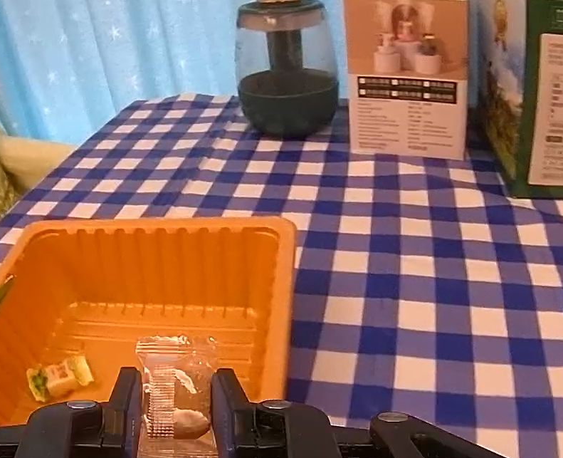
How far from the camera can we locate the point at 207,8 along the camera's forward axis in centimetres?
93.7

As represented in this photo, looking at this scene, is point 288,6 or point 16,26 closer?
point 288,6

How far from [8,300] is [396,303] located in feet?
0.942

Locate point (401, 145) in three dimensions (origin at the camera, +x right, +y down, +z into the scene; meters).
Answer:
(0.139, -0.094, 0.593)

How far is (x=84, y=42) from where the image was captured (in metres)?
1.126

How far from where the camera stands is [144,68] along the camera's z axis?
1.064m

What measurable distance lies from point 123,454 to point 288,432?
0.096 feet

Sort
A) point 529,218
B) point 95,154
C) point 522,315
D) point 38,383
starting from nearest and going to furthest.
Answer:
point 38,383, point 522,315, point 529,218, point 95,154

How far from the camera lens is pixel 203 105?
78.0 cm

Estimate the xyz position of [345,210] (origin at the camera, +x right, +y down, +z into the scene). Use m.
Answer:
(0.062, -0.018, 0.510)

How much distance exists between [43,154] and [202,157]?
28.39 inches

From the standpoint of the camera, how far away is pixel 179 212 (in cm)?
51.9

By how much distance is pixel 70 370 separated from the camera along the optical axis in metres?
0.338

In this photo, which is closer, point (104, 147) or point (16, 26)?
point (104, 147)

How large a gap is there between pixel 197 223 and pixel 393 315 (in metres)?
0.161

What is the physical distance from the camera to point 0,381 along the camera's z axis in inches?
12.40

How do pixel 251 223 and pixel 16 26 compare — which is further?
pixel 16 26

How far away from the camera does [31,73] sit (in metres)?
1.211

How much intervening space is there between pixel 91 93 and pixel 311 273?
0.962 metres

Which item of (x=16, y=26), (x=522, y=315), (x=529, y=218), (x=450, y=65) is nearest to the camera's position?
(x=522, y=315)

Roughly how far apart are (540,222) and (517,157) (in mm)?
68

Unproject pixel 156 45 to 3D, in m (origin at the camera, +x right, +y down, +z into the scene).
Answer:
(-0.248, -0.383, 1.042)

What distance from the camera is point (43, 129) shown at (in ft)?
4.291
